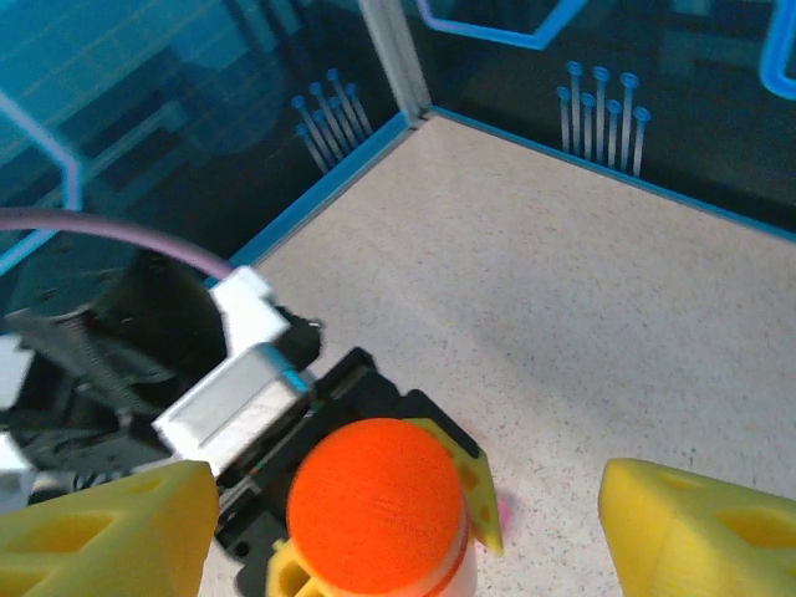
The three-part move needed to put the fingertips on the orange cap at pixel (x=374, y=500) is 1 cm to the left, 3 cm down and 3 cm forward.
